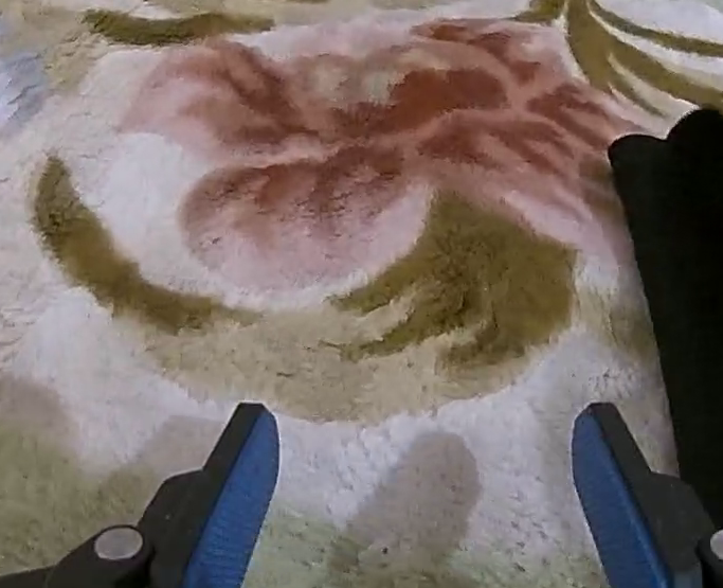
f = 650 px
Operator: If I'm looking through this camera, how far away is the point at (360, 190)?
Robot: 0.217 meters or so.
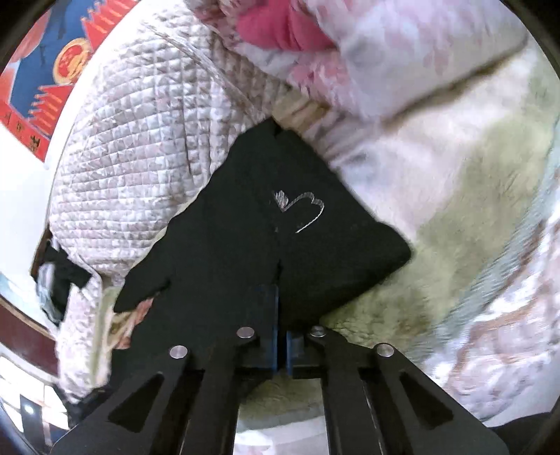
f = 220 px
Operator: If I'm looking through this camera, how far away is the point at (130, 156)?
Robot: 0.443 meters or so.
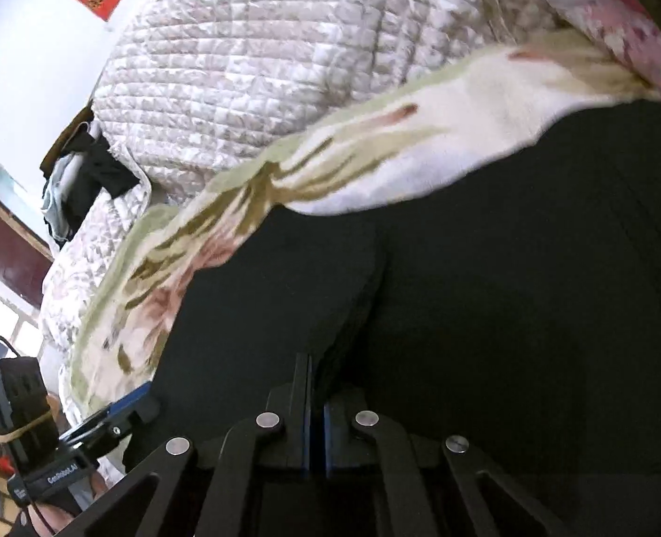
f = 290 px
Operator: If I'm looking through this camera, how far away is the point at (289, 80)?
Robot: 0.379 meters or so.
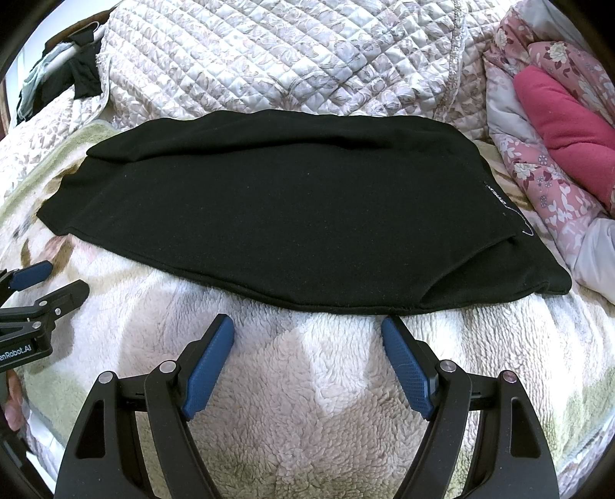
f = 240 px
Operator: If I'm looking through this camera, how far away is the point at (241, 250)?
Robot: 0.137 meters or so.
